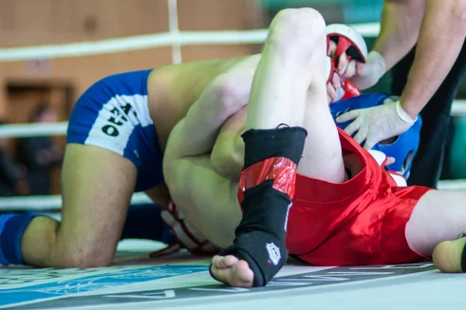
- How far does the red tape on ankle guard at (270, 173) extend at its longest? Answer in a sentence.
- The longest measurement of the red tape on ankle guard at (270, 173) is around 0.13 metres.
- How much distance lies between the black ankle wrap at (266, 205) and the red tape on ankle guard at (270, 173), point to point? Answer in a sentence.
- The black ankle wrap at (266, 205) and the red tape on ankle guard at (270, 173) are 0.08 metres apart.
